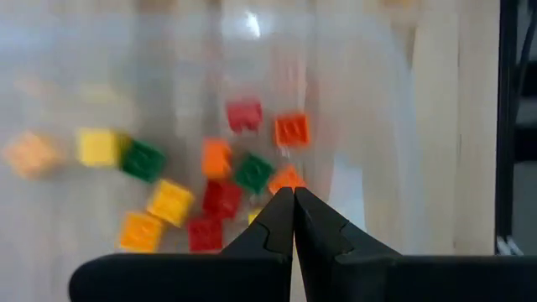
### Measuring sideways from the small yellow block @ (143, 226), which edge of the frame, left or right, could a ruler reach only in the longest distance?
(A) right (B) left
A

### Sorting the green block @ (254, 172) and the yellow cube @ (172, 201) by pixel x in ascending order, which comes first, the green block @ (254, 172) or the yellow cube @ (172, 201)?
(A) the yellow cube (B) the green block
A

### In image pixel coordinates, with x growing rightward, does the yellow cube @ (172, 201) have a larger x value than the green block @ (254, 172)?
(A) yes (B) no
B

### If the gripper were lined up over the red block @ (205, 236) but meant to reach the orange block @ (288, 179), which way should it shift in the image, right or left?
(A) right (B) left
A

### If this photo were rotated 180 degrees, would the small yellow block @ (143, 226) end up right of centre?
(A) no (B) yes
B

